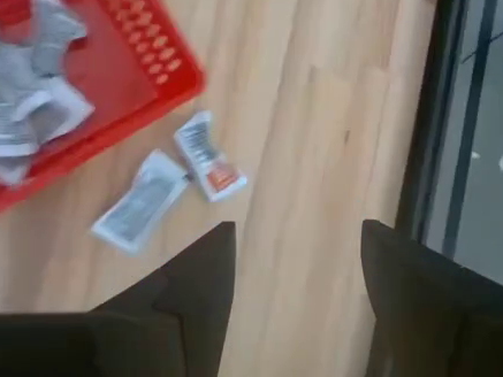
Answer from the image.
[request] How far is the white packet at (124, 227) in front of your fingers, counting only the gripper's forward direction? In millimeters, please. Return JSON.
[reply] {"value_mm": 109}
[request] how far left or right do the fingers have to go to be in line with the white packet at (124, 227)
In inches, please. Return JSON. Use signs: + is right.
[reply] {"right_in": -3.9}
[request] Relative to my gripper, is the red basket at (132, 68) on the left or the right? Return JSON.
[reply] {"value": "left"}
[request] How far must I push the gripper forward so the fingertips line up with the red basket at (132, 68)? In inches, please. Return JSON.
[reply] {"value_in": 5.7}
